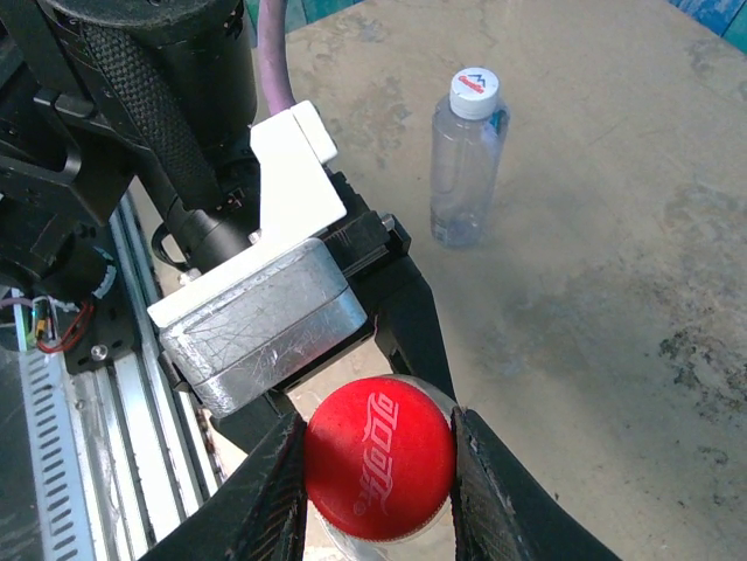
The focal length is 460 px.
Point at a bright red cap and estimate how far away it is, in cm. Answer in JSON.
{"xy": [379, 456], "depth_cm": 8.5}
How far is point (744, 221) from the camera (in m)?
0.434
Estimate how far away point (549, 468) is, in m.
0.359
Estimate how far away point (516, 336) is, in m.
0.409
